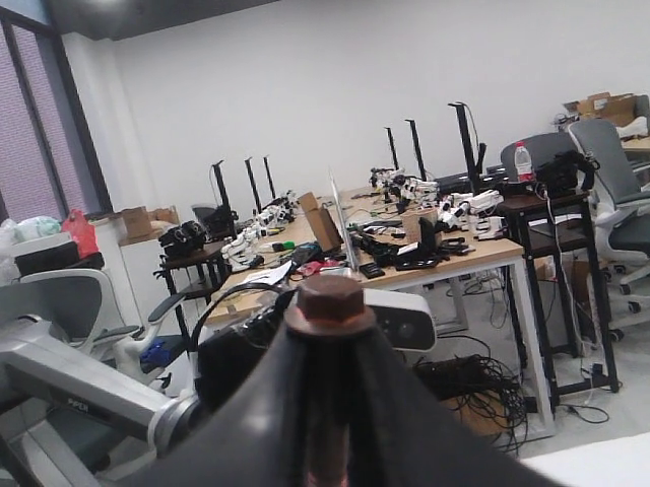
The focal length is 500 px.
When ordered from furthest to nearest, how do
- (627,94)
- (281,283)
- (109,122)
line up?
(109,122), (627,94), (281,283)

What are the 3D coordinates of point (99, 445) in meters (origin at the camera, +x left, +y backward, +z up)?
(0.815, -1.800, -0.809)

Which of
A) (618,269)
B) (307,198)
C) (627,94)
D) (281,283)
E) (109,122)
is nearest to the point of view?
(281,283)

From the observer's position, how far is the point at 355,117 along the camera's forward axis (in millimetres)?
4529

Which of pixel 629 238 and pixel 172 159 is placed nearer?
pixel 629 238

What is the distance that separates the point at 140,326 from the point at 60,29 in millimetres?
3112

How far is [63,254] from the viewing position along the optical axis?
296.5cm

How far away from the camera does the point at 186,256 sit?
2.683 meters

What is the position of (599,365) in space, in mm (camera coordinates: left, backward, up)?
(-1194, -2184, -631)

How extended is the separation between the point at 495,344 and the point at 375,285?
1237 mm

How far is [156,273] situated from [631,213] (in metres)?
2.361

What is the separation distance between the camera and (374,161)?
15.138 feet

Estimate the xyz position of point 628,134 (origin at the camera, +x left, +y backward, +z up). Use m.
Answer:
(-2.301, -3.812, 0.660)

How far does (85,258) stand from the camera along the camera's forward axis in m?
3.154

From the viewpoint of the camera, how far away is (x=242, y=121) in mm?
4597

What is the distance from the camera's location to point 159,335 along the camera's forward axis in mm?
2753

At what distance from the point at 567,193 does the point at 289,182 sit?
305.7 cm

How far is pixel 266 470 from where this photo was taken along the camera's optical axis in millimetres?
62

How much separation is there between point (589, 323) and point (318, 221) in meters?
1.397

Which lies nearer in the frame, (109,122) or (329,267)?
(329,267)

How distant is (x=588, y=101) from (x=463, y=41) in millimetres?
1167

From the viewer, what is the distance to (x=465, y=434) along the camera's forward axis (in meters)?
0.073
